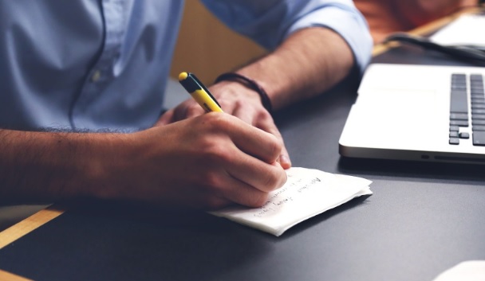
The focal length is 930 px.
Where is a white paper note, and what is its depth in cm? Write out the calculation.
Position in the image: (299, 200)
Endpoints: (211, 213), (371, 181)
Apparent size = sqrt((371 - 211)^2 + (213 - 181)^2) = 163 px
Real size: about 13.3 cm
Depth = focal length * real size / apparent size = 930 * 13.3 / 163 = 75.9 cm
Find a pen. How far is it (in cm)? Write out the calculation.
Position in the image: (199, 92)
Endpoints: (180, 73), (218, 111)
Apparent size = sqrt((218 - 180)^2 + (111 - 73)^2) = 54 px
Real size: about 4.5 cm
Depth = focal length * real size / apparent size = 930 * 4.5 / 54 = 77.5 cm
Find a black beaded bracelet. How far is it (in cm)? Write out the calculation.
Position in the image: (249, 85)
Endpoints: (223, 73), (272, 107)
Apparent size = sqrt((272 - 223)^2 + (107 - 73)^2) = 60 px
Real size: about 6.2 cm
Depth = focal length * real size / apparent size = 930 * 6.2 / 60 = 96.1 cm
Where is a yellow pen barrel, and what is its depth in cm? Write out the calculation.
Position in the image: (206, 101)
Endpoints: (192, 91), (222, 111)
Apparent size = sqrt((222 - 192)^2 + (111 - 91)^2) = 36 px
Real size: about 3.1 cm
Depth = focal length * real size / apparent size = 930 * 3.1 / 36 = 80.1 cm
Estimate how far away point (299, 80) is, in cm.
102.2
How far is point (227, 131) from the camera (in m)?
0.75
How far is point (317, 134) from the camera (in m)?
0.92
